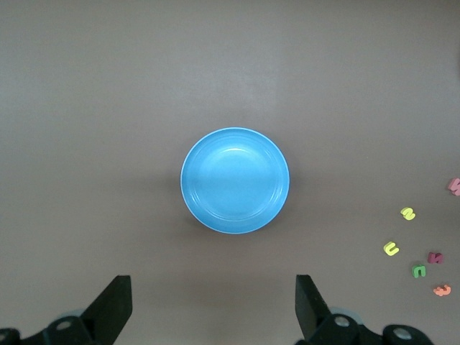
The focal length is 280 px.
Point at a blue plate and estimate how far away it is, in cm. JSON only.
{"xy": [235, 172], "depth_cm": 52.3}
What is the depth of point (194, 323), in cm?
58.3
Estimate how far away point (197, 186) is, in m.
0.52
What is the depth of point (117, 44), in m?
0.48
